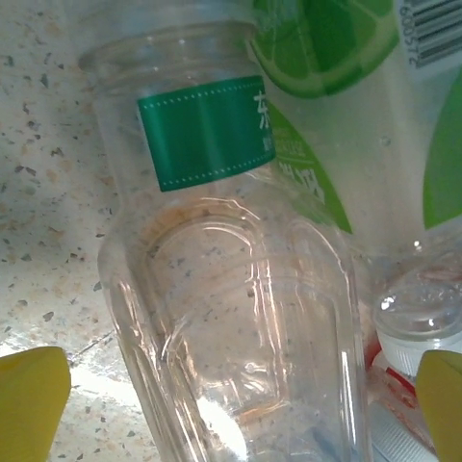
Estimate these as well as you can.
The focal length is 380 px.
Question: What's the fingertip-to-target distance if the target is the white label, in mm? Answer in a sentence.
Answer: From the fingertips, the distance to the white label comes to 86 mm.

